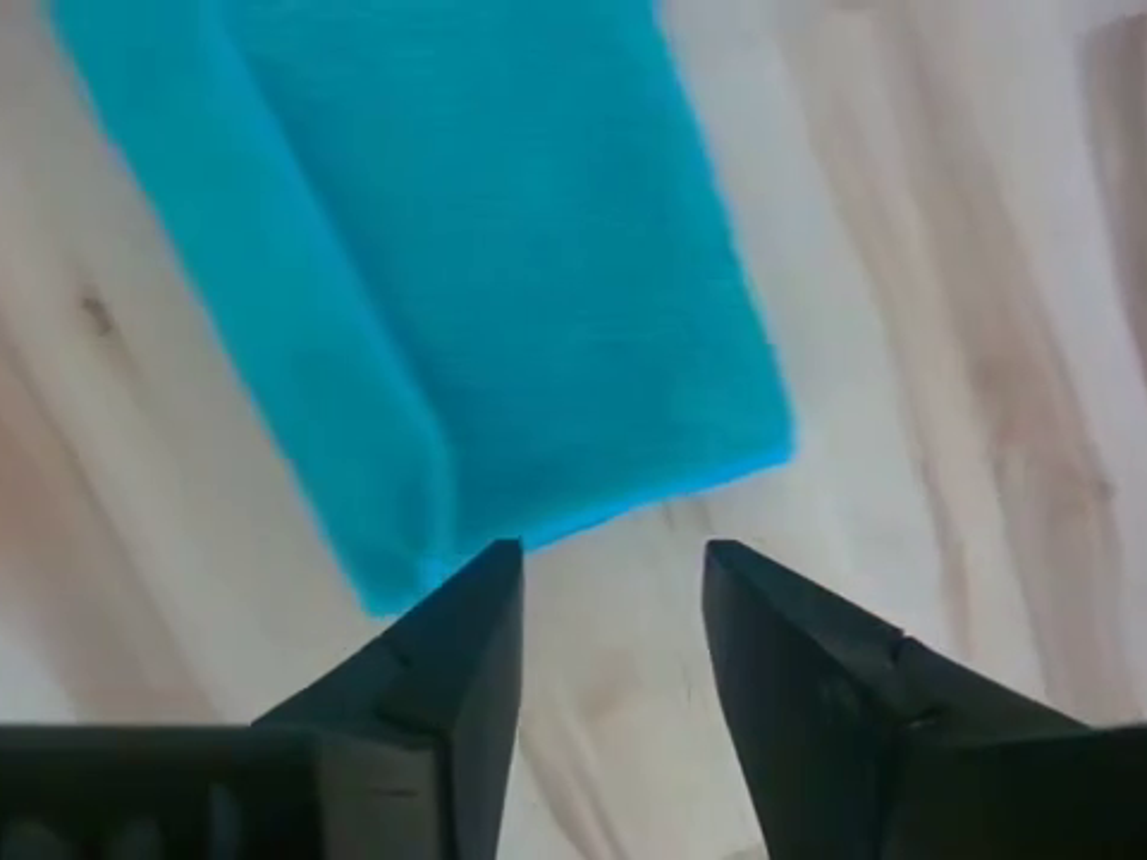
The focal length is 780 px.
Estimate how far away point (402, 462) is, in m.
0.199
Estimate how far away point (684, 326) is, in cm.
19.7
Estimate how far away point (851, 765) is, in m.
0.066
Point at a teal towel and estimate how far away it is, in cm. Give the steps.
Position in the image: (419, 163)
Endpoints: (209, 312), (692, 124)
Apparent span = √((692 - 209)² + (312 - 124)²) = 518 px
True span ≈ 12.7 cm
Depth = focal length · true span / apparent span = 780 · 12.7 / 518 = 19.1 cm
